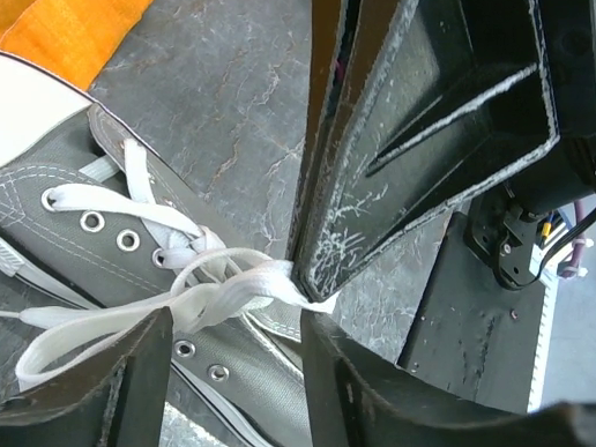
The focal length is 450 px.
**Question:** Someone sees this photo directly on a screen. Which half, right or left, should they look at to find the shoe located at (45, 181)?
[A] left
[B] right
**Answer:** A

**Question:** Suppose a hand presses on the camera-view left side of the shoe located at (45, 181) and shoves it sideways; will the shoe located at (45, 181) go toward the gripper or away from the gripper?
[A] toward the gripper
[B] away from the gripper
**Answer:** A

